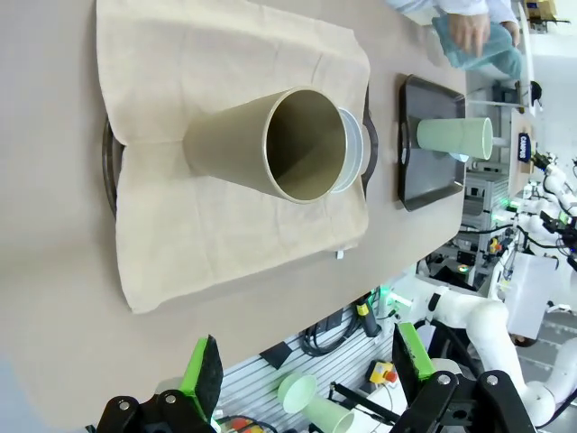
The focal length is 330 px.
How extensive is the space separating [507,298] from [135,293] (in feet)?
8.767

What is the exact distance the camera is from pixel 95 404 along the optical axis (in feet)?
0.993

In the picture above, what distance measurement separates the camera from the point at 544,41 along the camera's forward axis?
7.877 ft

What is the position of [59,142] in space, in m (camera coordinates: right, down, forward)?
(-0.213, -0.073, 0.247)

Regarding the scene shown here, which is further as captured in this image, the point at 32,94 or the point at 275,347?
the point at 275,347

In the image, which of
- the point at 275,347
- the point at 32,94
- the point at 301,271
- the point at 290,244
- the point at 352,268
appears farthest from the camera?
the point at 275,347

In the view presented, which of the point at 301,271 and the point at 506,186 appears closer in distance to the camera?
the point at 301,271

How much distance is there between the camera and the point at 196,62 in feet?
1.034

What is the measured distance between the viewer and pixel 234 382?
0.646m

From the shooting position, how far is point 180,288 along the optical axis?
341 millimetres

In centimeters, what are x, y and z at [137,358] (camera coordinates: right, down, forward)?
(-18.0, 16.4, 33.9)

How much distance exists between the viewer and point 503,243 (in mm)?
2205

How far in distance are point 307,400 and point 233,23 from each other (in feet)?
2.676

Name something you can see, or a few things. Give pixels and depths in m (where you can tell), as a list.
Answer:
- white bowl (357,152): 0.455 m
- tan cup (270,143)

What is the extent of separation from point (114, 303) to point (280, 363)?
49.6cm

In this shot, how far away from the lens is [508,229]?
223.8 cm

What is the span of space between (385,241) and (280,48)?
0.438 metres

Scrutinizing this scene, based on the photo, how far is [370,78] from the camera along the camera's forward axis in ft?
1.755
